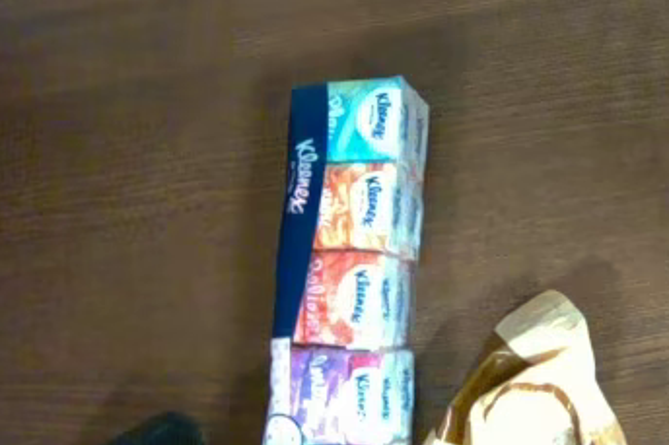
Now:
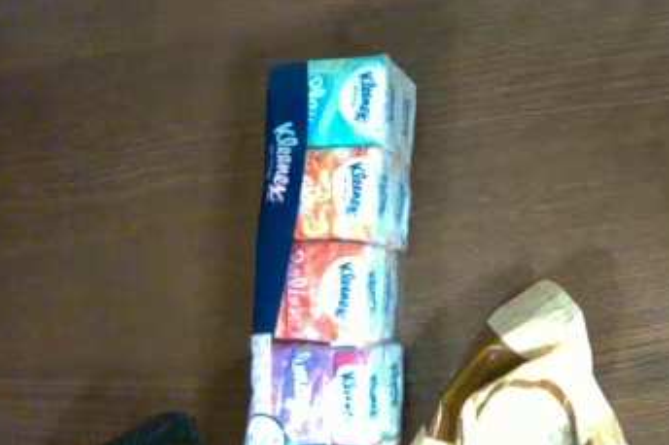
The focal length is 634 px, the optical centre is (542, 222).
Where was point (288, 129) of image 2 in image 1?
[309, 145]
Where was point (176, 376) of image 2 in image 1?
[196, 381]
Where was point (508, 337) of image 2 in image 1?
[514, 342]
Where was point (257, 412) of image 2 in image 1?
[276, 413]
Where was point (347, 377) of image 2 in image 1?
[361, 379]
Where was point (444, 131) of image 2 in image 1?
[454, 149]
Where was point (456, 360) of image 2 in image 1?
[464, 366]
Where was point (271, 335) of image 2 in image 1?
[290, 339]
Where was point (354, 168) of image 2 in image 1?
[371, 181]
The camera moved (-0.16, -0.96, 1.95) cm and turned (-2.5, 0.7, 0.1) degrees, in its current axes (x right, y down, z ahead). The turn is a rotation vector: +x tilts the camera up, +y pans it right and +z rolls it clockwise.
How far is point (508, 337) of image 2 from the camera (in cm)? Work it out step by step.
Match in image 1: (514, 342)
Lens distortion: small
With the camera's turn undone = (514, 342) rotated by (2.5, -0.7, -0.1) degrees = (507, 314)
Disparity in y = 314 - 337 = -23 px
Pixels from centre = 314 - 222 = 92 px
Depth = (focal length * move down - pixels from centre * move ahead) / disparity = (634 * (-0.96) - 92 * 1.95) / (-23) = (-608.64 - 179.4) / (-23) = -788.04 / (-23) = 34.3 cm
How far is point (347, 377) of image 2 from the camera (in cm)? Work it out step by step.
Match in image 1: (361, 379)
Lens distortion: small
With the camera's turn undone = (361, 379) rotated by (2.5, -0.7, -0.1) degrees = (355, 351)
Disparity in y = 351 - 377 = -26 px
Pixels from centre = 351 - 222 = 129 px
Depth = (focal length * move down - pixels from centre * move ahead) / disparity = (634 * (-0.96) - 129 * 1.95) / (-26) = (-608.64 - 251.55) / (-26) = -860.19 / (-26) = 33.1 cm
